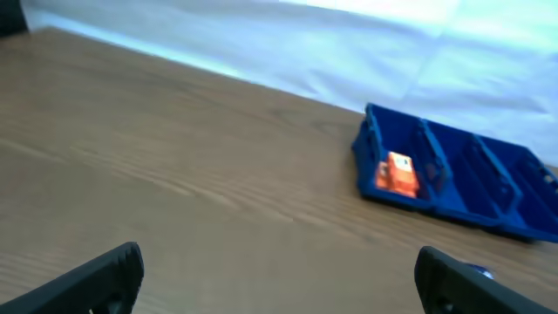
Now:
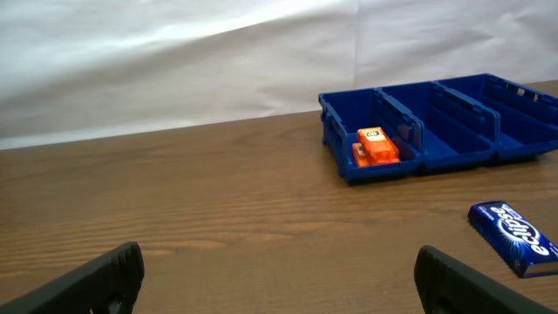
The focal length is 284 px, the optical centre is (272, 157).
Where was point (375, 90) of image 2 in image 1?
[420, 120]
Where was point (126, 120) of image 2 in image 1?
[178, 49]
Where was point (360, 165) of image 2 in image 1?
[379, 184]
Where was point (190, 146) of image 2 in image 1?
[230, 99]
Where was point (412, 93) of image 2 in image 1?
[452, 138]
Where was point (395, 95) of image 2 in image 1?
[436, 134]
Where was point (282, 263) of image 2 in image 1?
[284, 244]
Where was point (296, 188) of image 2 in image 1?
[315, 181]
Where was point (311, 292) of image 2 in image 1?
[301, 278]
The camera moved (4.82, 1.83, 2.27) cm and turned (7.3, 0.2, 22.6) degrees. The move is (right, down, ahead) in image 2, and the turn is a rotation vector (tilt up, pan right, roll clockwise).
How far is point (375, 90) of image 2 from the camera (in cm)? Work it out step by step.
In image 1: (420, 120)
Lens distortion: small
With the camera's turn undone = (420, 120) rotated by (-7.3, -0.2, -22.6) degrees = (398, 103)
Disparity in x = 398 - 375 = 23 px
Pixels from centre = 398 - 272 = 126 px
Depth = (focal length * move right - pixels from centre * move ahead) / disparity = (284 * 4.82 - 126 * 2.27) / 23 = (1368.88 - 286.02) / 23 = 1082.86 / 23 = 47.1 cm
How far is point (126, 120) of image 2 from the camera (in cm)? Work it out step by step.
In image 1: (178, 49)
Lens distortion: small
With the camera's turn undone = (178, 49) rotated by (-7.3, -0.2, -22.6) degrees = (153, 130)
Disparity in x = 153 - 126 = 27 px
Pixels from centre = 153 - 272 = -119 px
Depth = (focal length * move right - pixels from centre * move ahead) / disparity = (284 * 4.82 - (-119) * 2.27) / 27 = (1368.88 - (-270.13)) / 27 = 1639.01 / 27 = 60.7 cm
